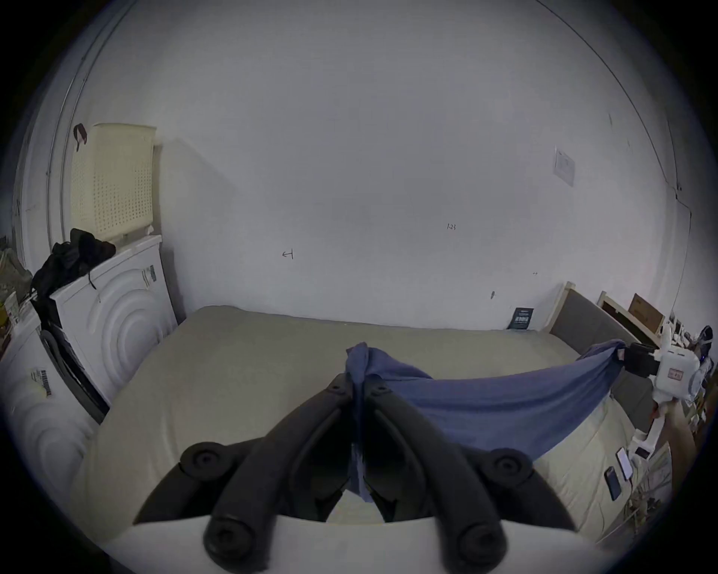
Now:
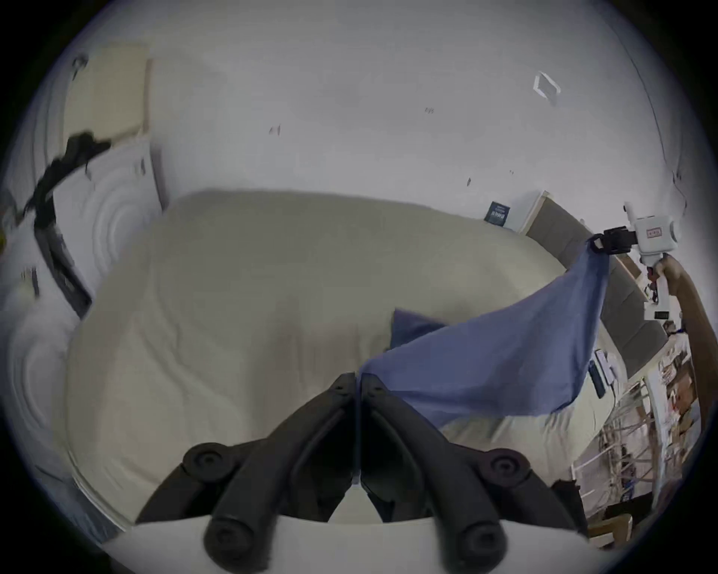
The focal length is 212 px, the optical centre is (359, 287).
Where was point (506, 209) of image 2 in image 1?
[530, 311]
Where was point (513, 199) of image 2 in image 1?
[536, 299]
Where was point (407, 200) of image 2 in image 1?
[429, 323]
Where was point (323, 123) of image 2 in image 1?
[340, 249]
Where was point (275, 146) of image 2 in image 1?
[290, 271]
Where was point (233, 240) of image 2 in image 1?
[247, 396]
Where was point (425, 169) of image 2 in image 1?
[447, 290]
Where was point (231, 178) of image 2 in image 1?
[246, 297]
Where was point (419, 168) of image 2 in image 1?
[442, 290]
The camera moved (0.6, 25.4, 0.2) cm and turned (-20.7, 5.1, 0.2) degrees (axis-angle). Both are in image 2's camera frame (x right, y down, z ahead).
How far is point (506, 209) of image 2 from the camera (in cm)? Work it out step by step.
Match in image 1: (530, 311)
Lens distortion: too large to triangulate
Depth ≈ 107.0 cm
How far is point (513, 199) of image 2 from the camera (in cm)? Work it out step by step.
Match in image 1: (536, 299)
Lens distortion: too large to triangulate
Depth ≈ 102.0 cm
